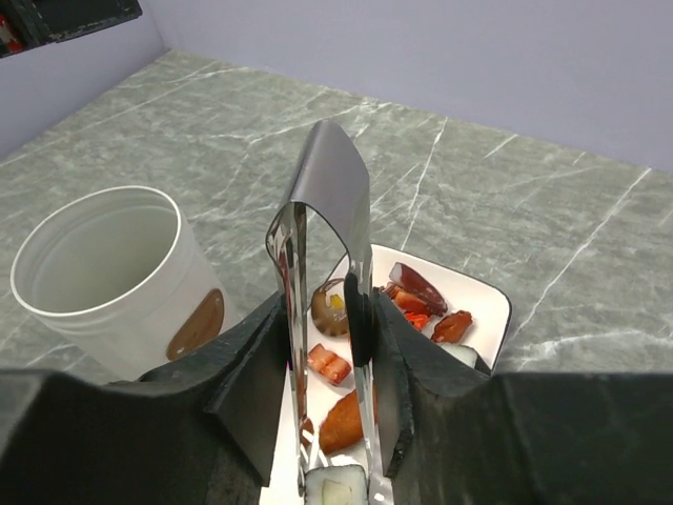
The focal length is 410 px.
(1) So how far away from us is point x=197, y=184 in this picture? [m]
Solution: about 0.514m
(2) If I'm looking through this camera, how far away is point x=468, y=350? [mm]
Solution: about 300mm
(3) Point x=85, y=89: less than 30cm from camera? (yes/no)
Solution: no
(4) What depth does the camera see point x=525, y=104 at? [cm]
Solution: about 49.4cm
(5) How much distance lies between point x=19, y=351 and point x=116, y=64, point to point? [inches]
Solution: about 21.0in
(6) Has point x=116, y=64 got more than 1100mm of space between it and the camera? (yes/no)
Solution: no
